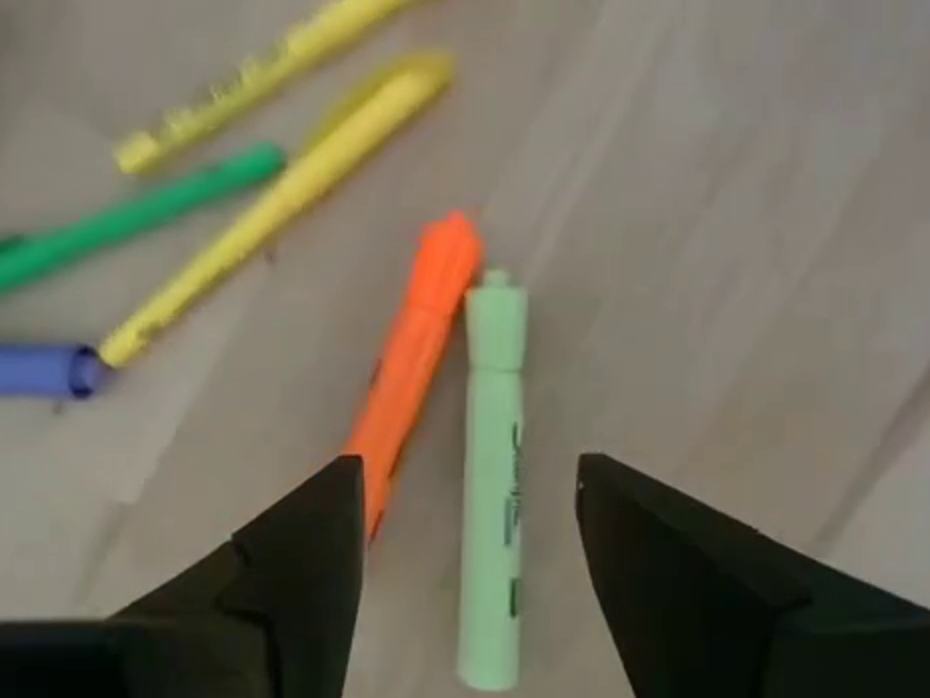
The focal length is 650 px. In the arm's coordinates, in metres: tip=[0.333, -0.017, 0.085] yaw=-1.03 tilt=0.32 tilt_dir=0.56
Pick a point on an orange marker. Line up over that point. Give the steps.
Orange marker: pixel (415, 367)
Where the gripper would land: (440, 416)
Error right in the image ≈ -0.009 m
Error up in the image ≈ 0.017 m
Image right, in the arm's axes = (cos(yaw), sin(yaw)) = (cos(-1.03), sin(-1.03)) = (0.515, -0.857)
Image up, in the arm's axes = (-sin(yaw), cos(yaw)) = (0.857, 0.515)
Move = error right × image right + error up × image up = -0.009 × (0.515, -0.857) + 0.017 × (0.857, 0.515) = (0.010, 0.016) m
New position = tip + move = (0.333, -0.017) + (0.010, 0.016) = (0.343, -0.001) m
Length of the move = √(0.010² + 0.016²) = 0.019 m
Lined up already (within 0.02 m)? 0.019 < 0.02, so yes
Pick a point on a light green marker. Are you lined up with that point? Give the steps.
Light green marker: pixel (491, 479)
Where the gripper would land: (440, 416)
Error right in the image ≈ 0.014 m
Error up in the image ≈ -0.017 m
Image right, in the arm's axes = (cos(yaw), sin(yaw)) = (cos(-1.03), sin(-1.03)) = (0.515, -0.857)
Image up, in the arm's axes = (-sin(yaw), cos(yaw)) = (0.857, 0.515)
Move = error right × image right + error up × image up = 0.014 × (0.515, -0.857) + (-0.017) × (0.857, 0.515) = (-0.007, -0.021) m
New position = tip + move = (0.333, -0.017) + (-0.007, -0.021) = (0.326, -0.038) m
Length of the move = √((-0.007)² + (-0.021)²) = 0.022 m
Lined up (within 0.02 m)? 0.022 ≥ 0.02, so no
